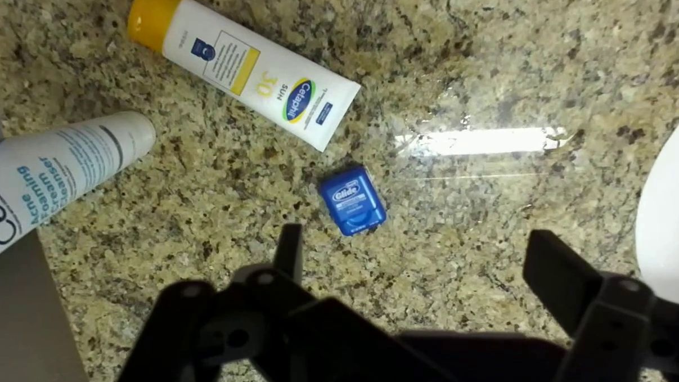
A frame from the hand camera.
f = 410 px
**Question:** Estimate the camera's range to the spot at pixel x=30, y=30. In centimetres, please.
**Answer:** 31.9 cm.

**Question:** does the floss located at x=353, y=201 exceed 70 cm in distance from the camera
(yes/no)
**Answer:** No.

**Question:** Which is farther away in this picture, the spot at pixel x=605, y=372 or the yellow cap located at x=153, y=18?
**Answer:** The yellow cap located at x=153, y=18.

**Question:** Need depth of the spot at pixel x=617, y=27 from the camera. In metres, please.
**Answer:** 0.295 m.

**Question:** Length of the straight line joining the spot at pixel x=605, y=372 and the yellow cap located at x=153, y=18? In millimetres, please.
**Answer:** 308 mm.

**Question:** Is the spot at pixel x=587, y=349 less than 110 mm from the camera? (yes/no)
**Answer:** Yes.

